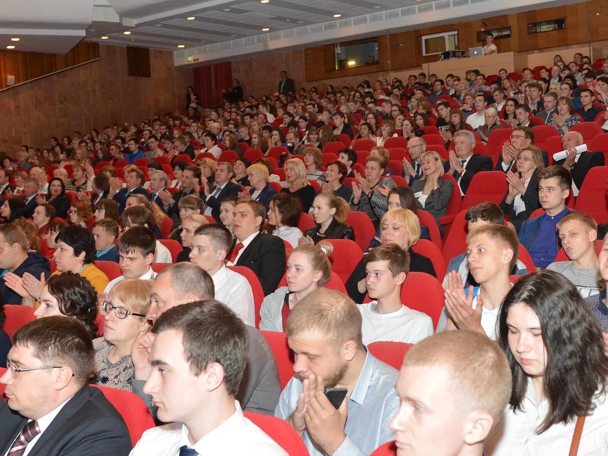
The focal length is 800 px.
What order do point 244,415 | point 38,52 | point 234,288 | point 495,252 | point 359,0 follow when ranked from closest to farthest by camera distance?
1. point 244,415
2. point 495,252
3. point 234,288
4. point 359,0
5. point 38,52

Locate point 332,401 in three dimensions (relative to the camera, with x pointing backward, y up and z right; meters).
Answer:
(-2.05, -0.44, 0.07)

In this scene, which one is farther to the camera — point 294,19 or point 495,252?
point 294,19

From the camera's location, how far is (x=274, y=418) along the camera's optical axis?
1806 mm

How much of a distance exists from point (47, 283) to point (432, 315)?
4.98 ft

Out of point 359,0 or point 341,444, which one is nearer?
point 341,444

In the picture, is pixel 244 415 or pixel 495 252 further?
pixel 495 252

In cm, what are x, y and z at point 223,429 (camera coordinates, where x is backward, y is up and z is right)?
(-167, -41, -16)

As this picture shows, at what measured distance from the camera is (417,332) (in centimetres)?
287

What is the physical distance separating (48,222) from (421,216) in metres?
3.07

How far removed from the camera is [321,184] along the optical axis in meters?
6.80

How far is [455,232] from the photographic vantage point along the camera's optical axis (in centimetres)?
484

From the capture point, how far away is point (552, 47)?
13.7 metres

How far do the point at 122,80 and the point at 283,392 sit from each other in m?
15.1

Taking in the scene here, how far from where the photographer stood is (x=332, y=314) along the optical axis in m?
2.10

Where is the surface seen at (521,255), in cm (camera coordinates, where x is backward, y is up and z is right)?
(-359, -13, 99)

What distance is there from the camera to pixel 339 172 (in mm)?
6255

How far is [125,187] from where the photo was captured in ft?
27.7

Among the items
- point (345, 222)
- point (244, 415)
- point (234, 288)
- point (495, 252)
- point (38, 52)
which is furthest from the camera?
point (38, 52)

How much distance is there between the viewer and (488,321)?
271 cm

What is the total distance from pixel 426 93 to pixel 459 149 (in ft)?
18.5

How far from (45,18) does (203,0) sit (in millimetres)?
2511

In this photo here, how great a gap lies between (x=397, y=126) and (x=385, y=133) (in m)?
0.26
